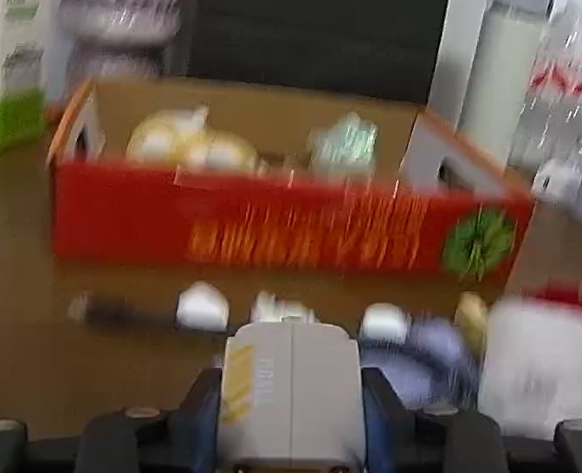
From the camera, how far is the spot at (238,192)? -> Around 15.4 in
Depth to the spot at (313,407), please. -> Around 4.8 in
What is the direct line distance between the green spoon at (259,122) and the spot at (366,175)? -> There isn't a green spoon in this view.
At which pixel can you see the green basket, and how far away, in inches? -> This photo doesn't show any green basket.
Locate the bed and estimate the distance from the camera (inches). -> I don't see a bed.
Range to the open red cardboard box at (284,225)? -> Around 16.1 in
